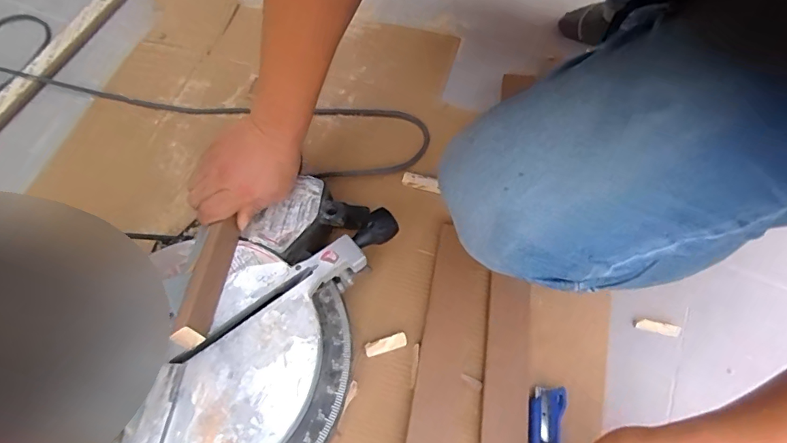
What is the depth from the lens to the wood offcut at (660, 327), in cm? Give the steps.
Opposite edges: (633, 322), (680, 332)
Actual size across the line of sight: about 5.9 cm
Size in the image = sqrt((680 - 633)^2 + (332 - 322)^2) = 48 px
Focal length: about 460 px
Distance from the camera = focal length * actual size / size in the image = 460 * 5.9 / 48 = 56.5 cm
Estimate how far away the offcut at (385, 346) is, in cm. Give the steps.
Opposite edges: (365, 352), (406, 337)
Actual size across the line of sight: about 5.3 cm
Size in the image = sqrt((406 - 365)^2 + (352 - 337)^2) = 44 px
Distance from the camera = focal length * actual size / size in the image = 460 * 5.3 / 44 = 55.4 cm
